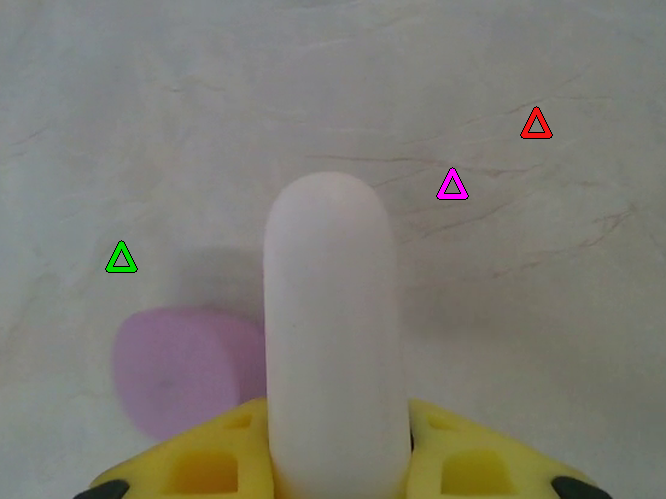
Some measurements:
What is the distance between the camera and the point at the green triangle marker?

approx. 19.2 cm

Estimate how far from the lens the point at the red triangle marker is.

approx. 10.4 cm

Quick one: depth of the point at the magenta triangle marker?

approx. 11.5 cm

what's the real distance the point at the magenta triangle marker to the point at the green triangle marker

approx. 14.0 cm

